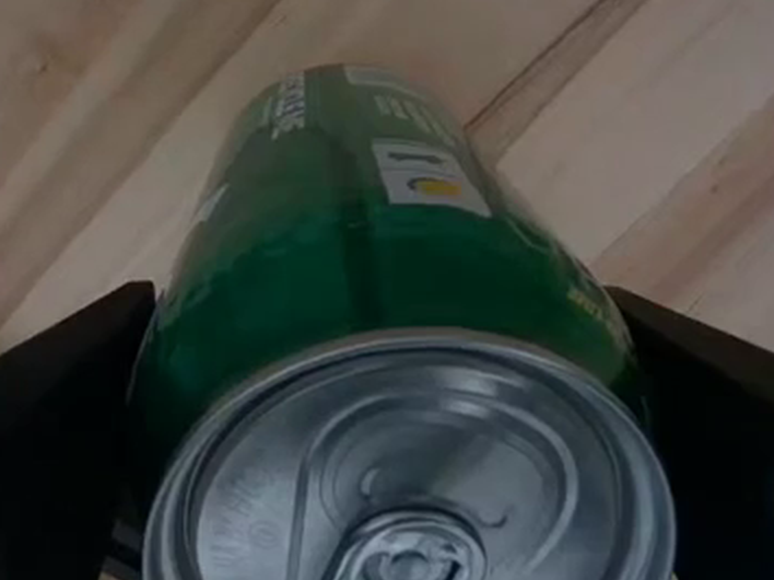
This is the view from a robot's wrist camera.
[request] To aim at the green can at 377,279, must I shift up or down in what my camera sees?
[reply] Up
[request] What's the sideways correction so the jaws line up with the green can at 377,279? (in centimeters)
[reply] Left 0.4 centimeters
